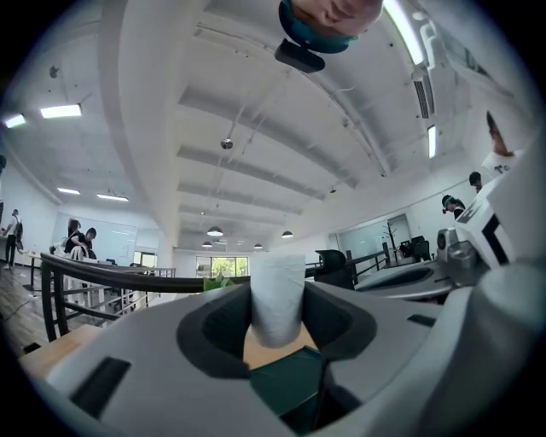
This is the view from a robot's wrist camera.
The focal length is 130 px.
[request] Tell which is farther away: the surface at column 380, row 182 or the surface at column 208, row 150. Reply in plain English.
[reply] The surface at column 380, row 182 is further.
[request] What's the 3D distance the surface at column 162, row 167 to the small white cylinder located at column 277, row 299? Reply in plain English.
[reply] Approximately 9.7 feet.
